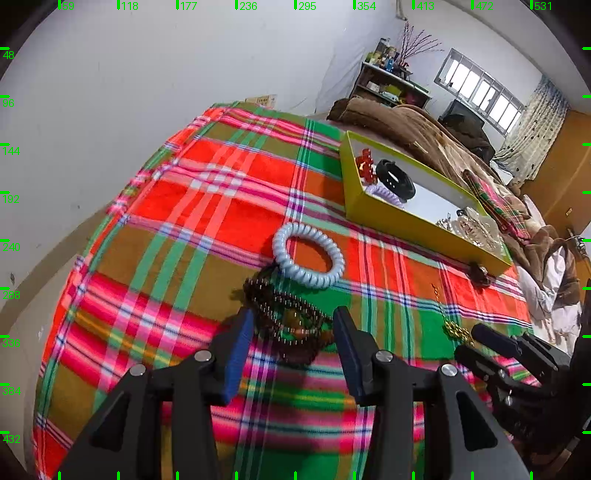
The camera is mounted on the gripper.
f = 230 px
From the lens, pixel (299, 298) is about 5.1 inches away.
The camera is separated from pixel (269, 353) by 4.5 inches.
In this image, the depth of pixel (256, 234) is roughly 6.2 inches.
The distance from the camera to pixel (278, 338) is 4.5 inches.
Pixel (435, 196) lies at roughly 11.8 inches from the camera.
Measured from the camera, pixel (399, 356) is 5.2 inches away.
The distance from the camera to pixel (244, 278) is 5.4 inches.
